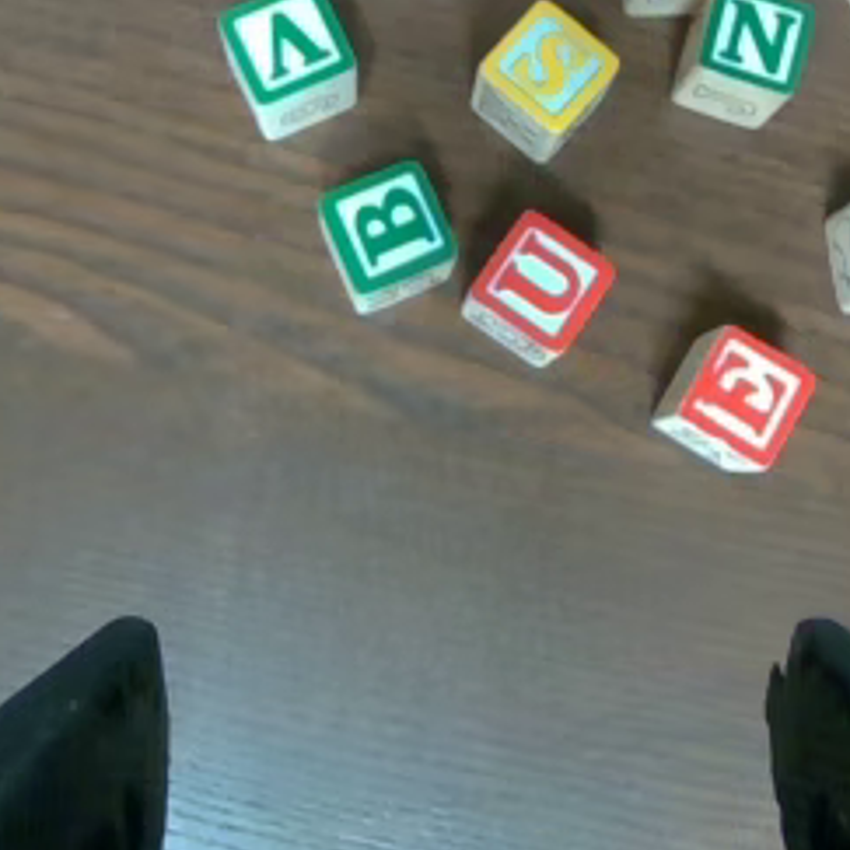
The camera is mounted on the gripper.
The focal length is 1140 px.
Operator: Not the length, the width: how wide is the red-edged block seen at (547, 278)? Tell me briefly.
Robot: About 3.0 centimeters across.
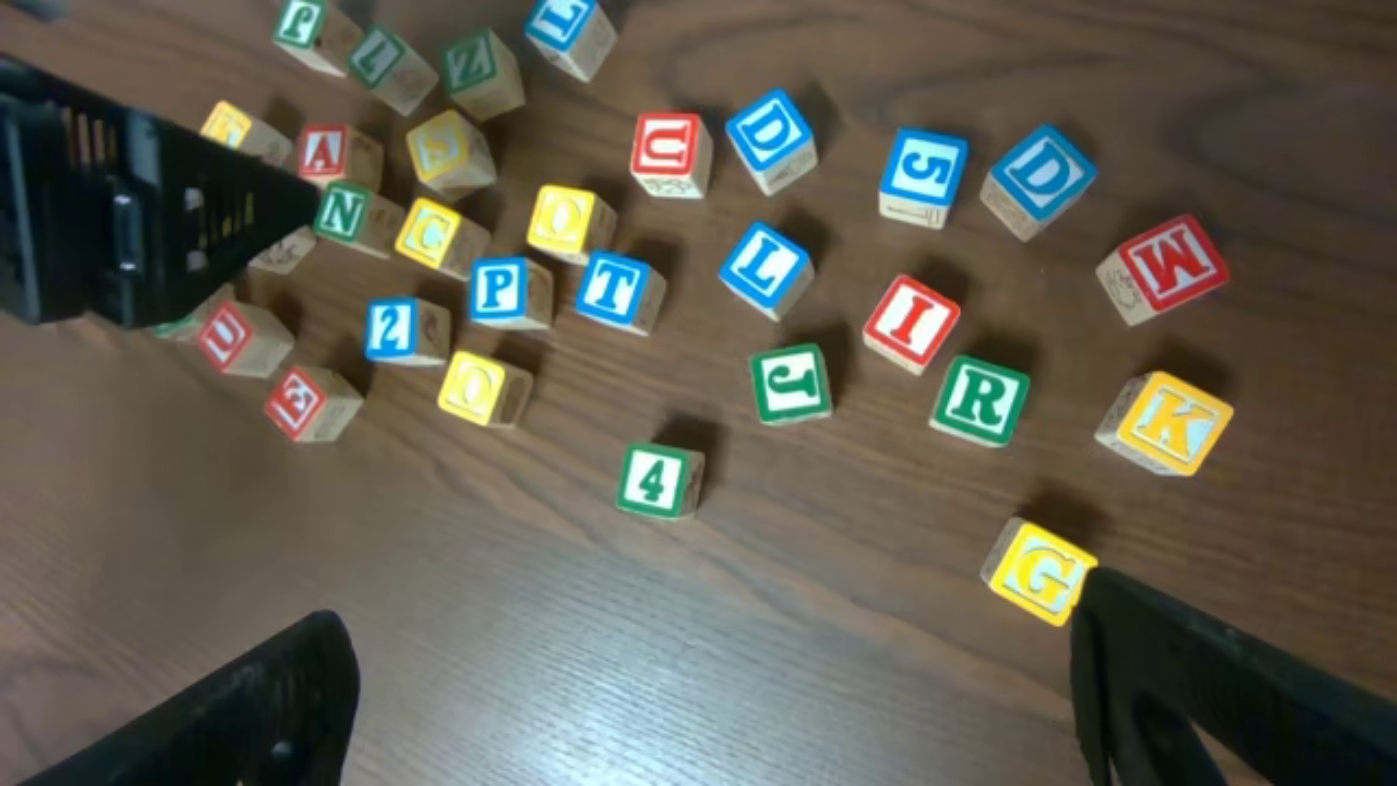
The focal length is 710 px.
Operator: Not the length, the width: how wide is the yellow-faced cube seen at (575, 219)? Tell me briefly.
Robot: About 3.8 centimeters across.
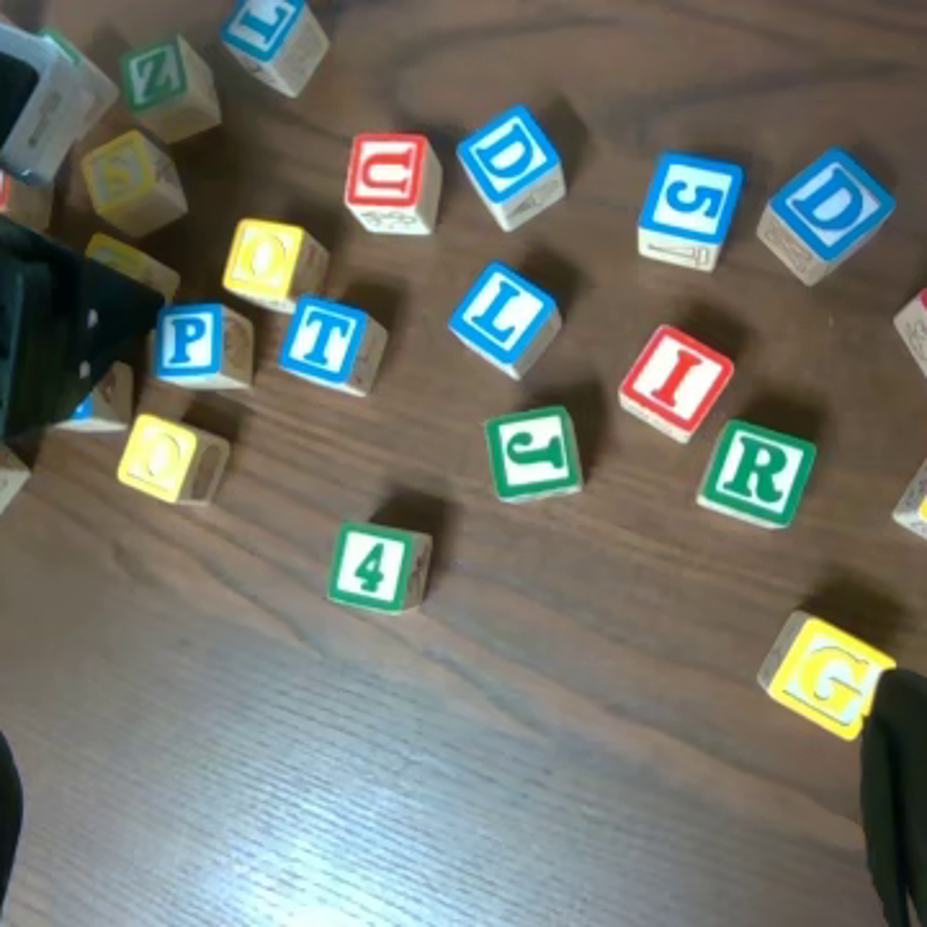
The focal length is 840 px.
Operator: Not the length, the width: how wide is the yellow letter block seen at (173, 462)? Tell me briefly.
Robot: About 4.0 centimeters across.
